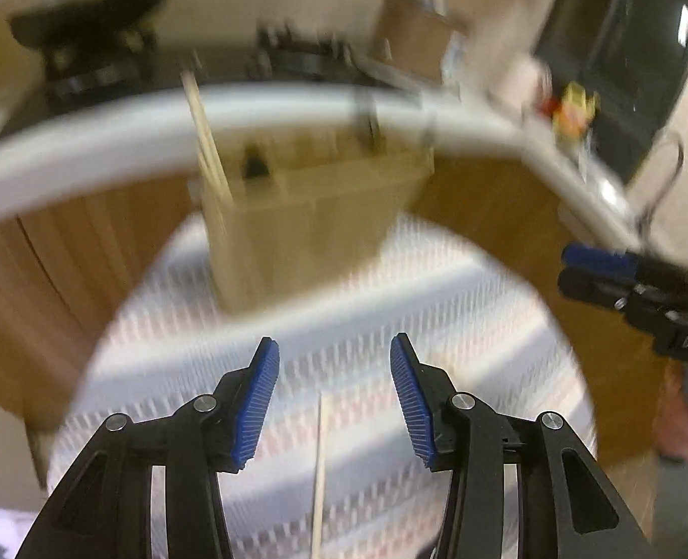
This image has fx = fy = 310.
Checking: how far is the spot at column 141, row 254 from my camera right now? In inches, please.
14 inches.
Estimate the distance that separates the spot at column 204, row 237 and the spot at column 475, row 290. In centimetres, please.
34 centimetres.
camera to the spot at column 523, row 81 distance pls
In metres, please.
0.78 metres.
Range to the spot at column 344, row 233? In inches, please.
10 inches.
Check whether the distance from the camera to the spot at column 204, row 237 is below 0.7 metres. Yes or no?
Yes.
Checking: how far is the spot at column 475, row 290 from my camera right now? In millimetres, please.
377 millimetres.
